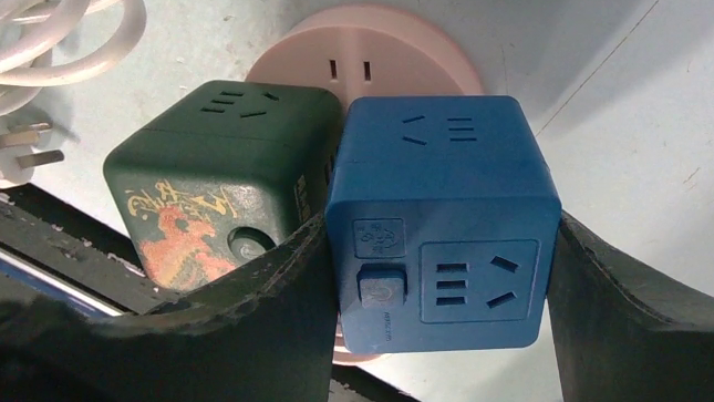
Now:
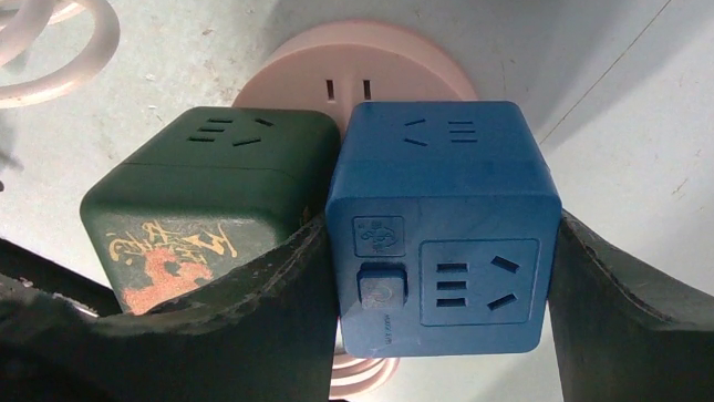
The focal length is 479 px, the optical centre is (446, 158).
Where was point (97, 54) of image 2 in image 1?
[126, 38]
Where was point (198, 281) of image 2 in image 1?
[204, 239]
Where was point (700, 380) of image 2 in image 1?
on the gripper
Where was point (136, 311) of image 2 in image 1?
[151, 265]
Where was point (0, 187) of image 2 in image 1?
[61, 157]
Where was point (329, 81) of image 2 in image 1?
[332, 61]
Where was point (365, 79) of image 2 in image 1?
[366, 60]
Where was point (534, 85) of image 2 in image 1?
[534, 69]
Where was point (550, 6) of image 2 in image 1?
out of view
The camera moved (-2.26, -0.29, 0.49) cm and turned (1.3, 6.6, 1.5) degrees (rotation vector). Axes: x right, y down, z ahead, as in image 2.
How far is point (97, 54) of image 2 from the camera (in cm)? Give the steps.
Same point in image 1: (126, 38)
Lens distortion: small
With the camera's turn undone = (126, 38) rotated by (-1.3, -6.6, -1.5) degrees = (38, 49)
Disparity in x = 38 - 97 = -59 px
Pixels from centre = 38 - 446 = -408 px
Depth = (focal length × move right - pixels from centre × move ahead) / disparity = (479 × (-2.26) - (-408) × 0.49) / (-59) = (-1082.54 - (-199.92)) / (-59) = -882.62 / (-59) = 15.0 cm
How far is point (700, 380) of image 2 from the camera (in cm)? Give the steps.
Same point in image 1: it moves with the camera, so can't triangulate
Estimated depth ≈ 5.4 cm
